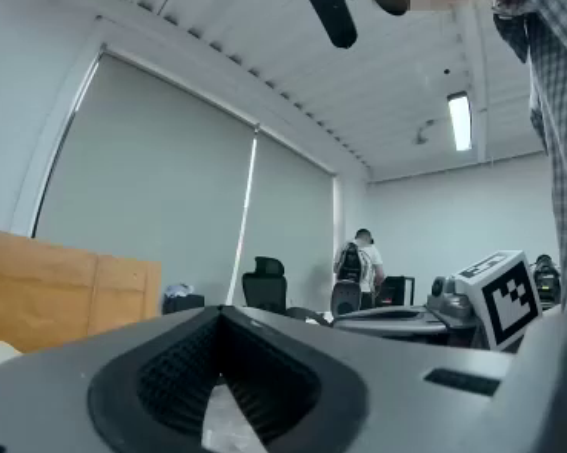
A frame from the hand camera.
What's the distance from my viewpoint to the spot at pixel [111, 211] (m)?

1.27 meters

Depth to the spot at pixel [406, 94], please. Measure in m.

2.28 meters

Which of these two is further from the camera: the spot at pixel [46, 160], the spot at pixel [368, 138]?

The spot at pixel [368, 138]

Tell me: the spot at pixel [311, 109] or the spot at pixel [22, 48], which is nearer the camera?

The spot at pixel [22, 48]

